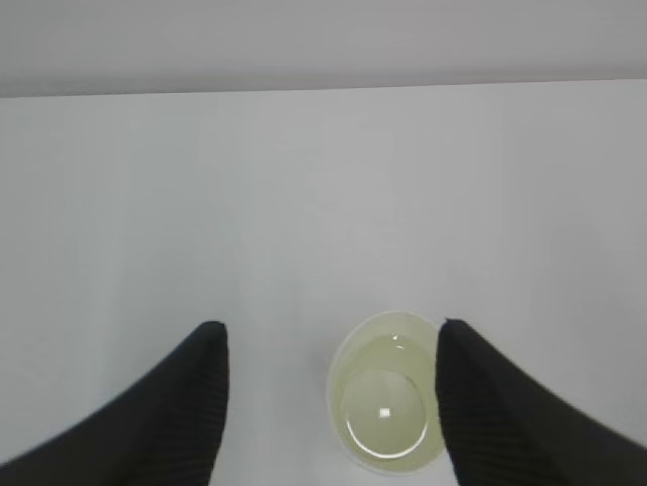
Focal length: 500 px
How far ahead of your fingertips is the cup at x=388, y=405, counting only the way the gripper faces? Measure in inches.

To be level with the cup at x=388, y=405, the gripper must still advance 6.0 inches.

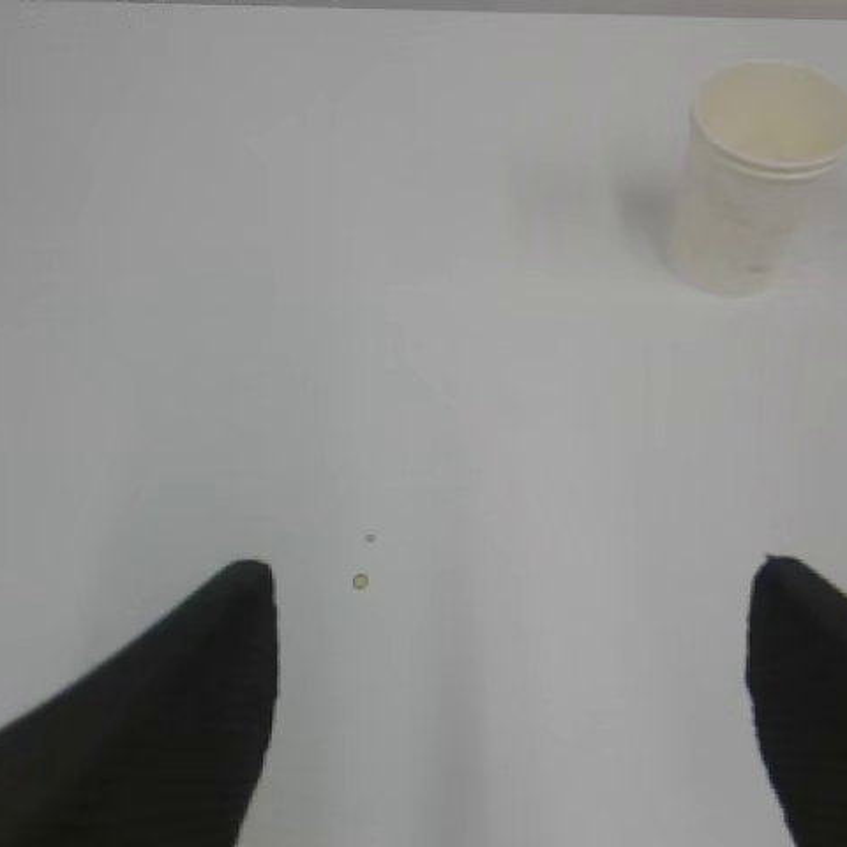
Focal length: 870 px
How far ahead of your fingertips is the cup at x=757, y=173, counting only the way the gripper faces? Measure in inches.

To be level with the cup at x=757, y=173, the gripper must still advance 10.5 inches.

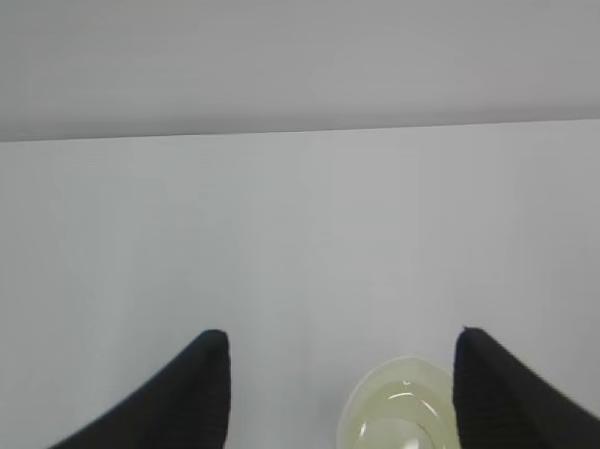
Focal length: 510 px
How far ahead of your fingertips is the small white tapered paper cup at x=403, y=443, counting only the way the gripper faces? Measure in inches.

To be level with the small white tapered paper cup at x=403, y=443, the gripper must still advance 5.7 inches.

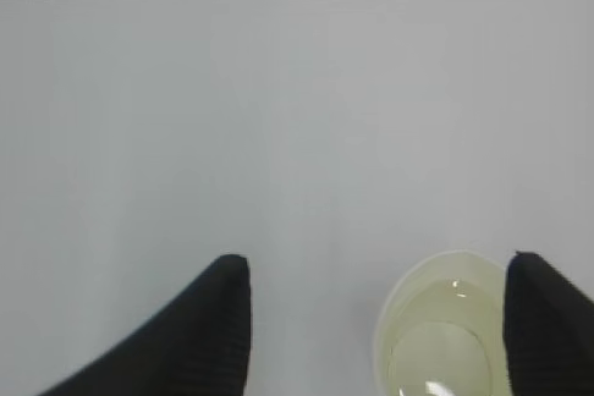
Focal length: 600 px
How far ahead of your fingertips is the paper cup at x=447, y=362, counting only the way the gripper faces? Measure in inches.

To be level with the paper cup at x=447, y=362, the gripper must still advance 6.2 inches.

